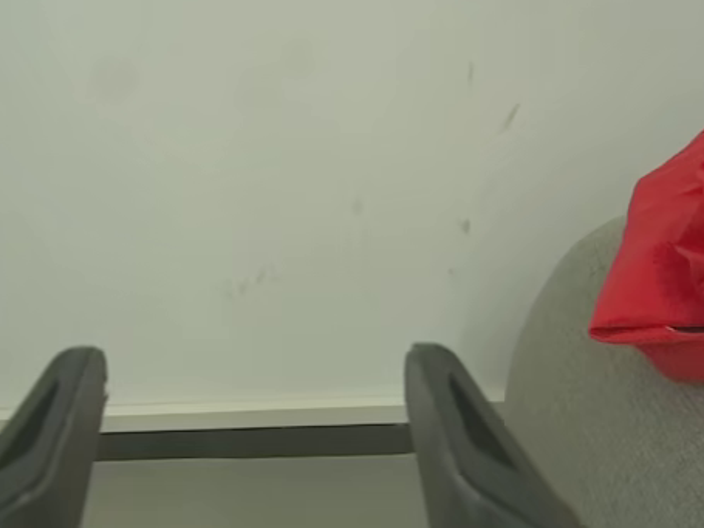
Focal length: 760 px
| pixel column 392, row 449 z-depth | 72.4 centimeters |
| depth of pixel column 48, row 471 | 8.4 centimeters |
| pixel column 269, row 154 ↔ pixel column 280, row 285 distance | 11.7 centimeters |
